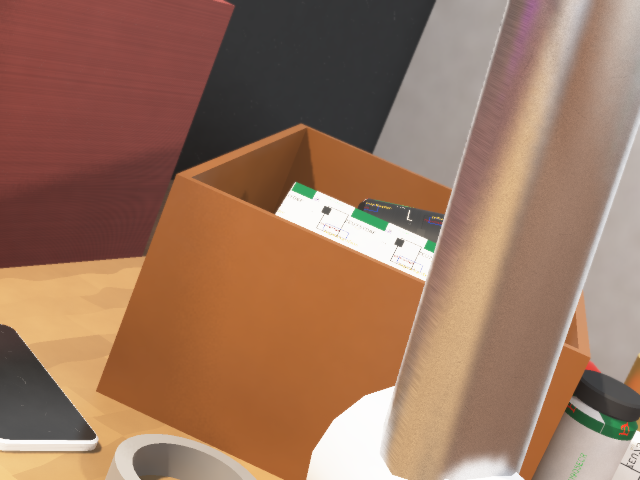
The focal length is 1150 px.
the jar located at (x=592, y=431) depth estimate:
854 mm
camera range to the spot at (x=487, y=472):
524 mm
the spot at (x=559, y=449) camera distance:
868 mm
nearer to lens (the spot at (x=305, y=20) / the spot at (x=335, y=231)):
The spot at (x=335, y=231)
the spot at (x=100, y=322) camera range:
937 mm
